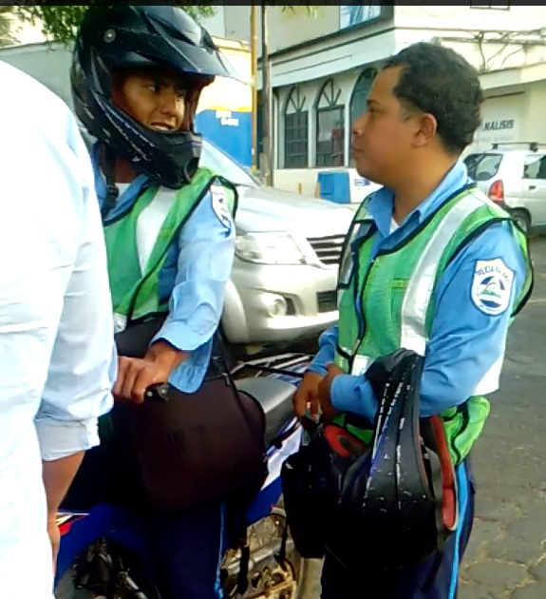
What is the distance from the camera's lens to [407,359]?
5.52 feet

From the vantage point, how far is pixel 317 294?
5840mm

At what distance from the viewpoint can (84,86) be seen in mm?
1999

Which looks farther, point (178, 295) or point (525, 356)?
point (525, 356)

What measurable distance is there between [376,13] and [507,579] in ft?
59.3

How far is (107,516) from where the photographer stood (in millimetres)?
2117

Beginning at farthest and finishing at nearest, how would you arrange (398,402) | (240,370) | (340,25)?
(340,25) → (240,370) → (398,402)

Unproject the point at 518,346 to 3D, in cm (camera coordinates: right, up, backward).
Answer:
(208, -40, -712)

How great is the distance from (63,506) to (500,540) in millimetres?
2309

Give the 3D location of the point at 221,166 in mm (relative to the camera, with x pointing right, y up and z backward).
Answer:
(-402, 1039, -6590)

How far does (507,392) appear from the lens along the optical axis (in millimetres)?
5816

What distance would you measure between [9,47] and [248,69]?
11.5 ft

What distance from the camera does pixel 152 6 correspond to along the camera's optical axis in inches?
82.0

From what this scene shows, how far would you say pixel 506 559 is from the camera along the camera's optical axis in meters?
3.51

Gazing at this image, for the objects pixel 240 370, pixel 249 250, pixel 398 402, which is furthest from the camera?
pixel 249 250

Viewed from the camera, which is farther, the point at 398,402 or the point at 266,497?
the point at 266,497

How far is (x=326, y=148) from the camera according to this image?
22891 millimetres

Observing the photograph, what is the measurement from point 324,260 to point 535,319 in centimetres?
310

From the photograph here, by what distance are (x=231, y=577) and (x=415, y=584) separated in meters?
0.74

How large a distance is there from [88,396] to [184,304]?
0.63m

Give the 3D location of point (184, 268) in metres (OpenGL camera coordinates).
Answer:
(-0.19, 0.07, -1.84)

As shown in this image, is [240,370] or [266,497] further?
[240,370]

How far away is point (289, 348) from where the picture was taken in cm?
579
